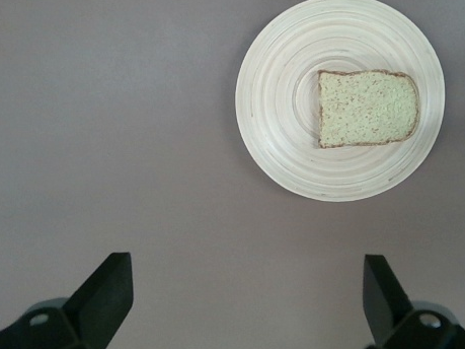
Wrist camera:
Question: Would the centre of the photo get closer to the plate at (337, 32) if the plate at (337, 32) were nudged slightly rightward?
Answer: No

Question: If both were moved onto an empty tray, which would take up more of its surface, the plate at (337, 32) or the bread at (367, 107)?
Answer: The plate

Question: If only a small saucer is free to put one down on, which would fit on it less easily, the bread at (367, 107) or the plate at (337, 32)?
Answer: The plate

